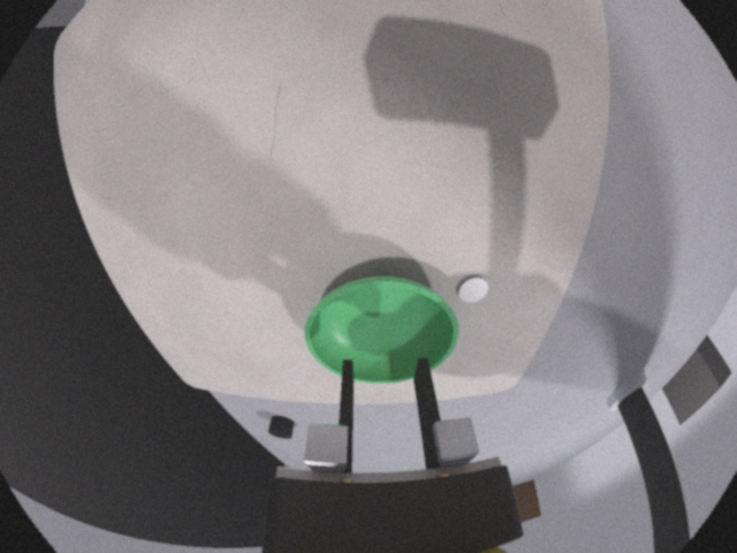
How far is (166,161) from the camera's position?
0.10 m

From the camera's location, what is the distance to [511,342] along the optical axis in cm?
16.8

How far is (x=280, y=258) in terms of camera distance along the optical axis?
13.0 centimetres

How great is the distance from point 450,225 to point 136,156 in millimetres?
176

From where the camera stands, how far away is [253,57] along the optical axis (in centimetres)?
7.3

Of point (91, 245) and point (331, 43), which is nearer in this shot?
point (331, 43)

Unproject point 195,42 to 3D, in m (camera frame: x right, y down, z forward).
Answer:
(-0.078, -0.106, 0.063)

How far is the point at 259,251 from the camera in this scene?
0.420ft

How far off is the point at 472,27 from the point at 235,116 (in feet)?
0.35

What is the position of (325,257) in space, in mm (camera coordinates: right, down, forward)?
(-22, -10, 130)

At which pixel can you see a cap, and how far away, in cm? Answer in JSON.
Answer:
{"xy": [281, 426], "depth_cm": 23.8}

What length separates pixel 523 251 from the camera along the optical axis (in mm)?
124

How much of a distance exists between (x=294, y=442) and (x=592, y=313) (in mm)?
388

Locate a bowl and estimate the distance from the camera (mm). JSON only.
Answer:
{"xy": [381, 328], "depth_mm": 153}

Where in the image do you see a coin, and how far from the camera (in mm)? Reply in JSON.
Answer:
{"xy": [472, 289], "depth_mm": 137}

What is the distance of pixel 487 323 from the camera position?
0.15m

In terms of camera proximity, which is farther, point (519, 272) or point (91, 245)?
point (91, 245)

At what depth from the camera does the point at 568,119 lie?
8.0 cm

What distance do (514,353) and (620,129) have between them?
173mm

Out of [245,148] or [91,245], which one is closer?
[245,148]
